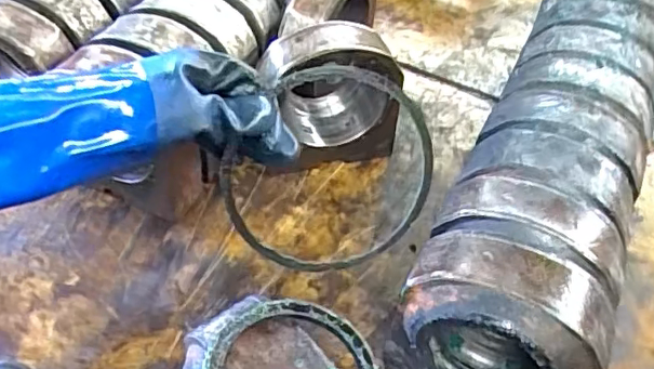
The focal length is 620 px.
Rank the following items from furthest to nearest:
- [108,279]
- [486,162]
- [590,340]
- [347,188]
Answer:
[347,188], [108,279], [486,162], [590,340]

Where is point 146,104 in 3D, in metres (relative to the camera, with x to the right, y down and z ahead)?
(-0.121, -0.054, 0.415)

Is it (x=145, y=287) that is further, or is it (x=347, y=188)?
(x=347, y=188)

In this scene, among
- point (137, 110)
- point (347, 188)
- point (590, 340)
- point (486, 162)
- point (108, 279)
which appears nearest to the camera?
point (137, 110)

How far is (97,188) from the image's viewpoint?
1.013m

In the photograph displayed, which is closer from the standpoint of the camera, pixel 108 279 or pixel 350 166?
pixel 108 279

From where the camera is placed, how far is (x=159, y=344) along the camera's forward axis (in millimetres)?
839

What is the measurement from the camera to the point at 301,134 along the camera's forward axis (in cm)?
107.0

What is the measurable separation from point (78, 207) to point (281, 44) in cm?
41.6

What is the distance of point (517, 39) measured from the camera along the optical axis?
1.369m

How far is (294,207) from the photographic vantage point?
3.343 feet

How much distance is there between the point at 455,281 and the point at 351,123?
1.508 feet

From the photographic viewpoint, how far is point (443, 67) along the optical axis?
1301 millimetres

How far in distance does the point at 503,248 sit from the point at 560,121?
244 millimetres

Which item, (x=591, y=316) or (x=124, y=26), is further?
(x=124, y=26)

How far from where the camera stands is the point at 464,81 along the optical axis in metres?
1.260

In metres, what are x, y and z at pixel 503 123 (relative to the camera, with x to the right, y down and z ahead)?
(0.247, -0.085, 0.874)

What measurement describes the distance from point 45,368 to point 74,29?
1.652 feet

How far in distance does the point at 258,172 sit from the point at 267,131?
59.2 cm

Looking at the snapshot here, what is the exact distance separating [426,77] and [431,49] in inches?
3.50

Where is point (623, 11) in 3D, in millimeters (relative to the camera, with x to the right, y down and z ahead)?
(487, -285, 1022)

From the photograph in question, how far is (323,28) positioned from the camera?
37.20 inches

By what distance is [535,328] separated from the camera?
63.7cm
